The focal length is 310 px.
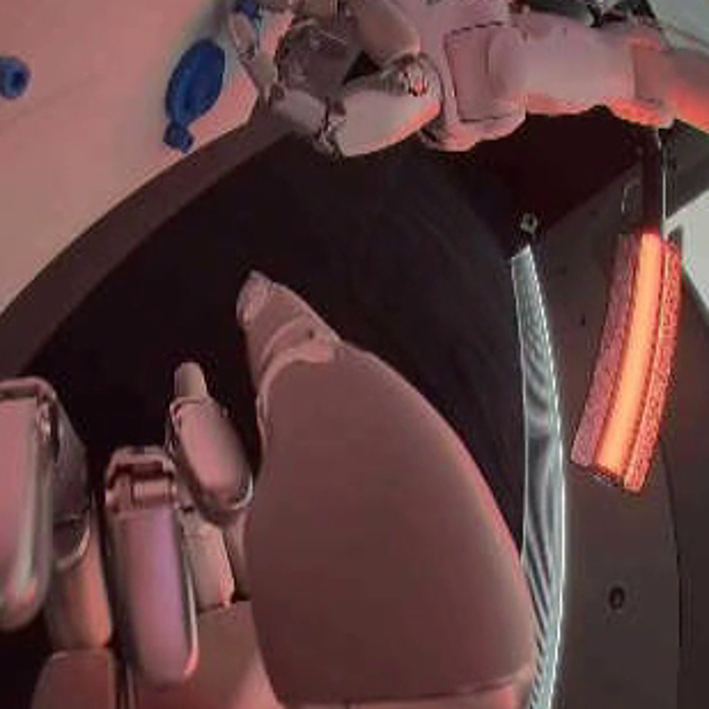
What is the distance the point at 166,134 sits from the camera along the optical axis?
8.32 inches

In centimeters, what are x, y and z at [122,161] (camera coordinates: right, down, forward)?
(-16.7, -12.8, 17.8)

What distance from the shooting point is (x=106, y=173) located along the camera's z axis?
0.168m

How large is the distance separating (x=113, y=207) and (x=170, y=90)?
3.67 inches

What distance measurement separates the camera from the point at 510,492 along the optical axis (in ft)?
5.397

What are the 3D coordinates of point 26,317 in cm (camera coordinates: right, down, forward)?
(-24.6, -3.6, 14.8)

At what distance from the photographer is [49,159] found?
10.7cm

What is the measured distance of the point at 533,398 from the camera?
2.177m

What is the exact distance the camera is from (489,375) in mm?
1776

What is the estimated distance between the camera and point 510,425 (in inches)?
72.91

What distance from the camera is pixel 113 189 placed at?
0.186m

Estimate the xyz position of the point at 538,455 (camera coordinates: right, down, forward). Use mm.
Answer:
(1278, 495, 1915)

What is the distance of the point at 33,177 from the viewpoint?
0.330ft
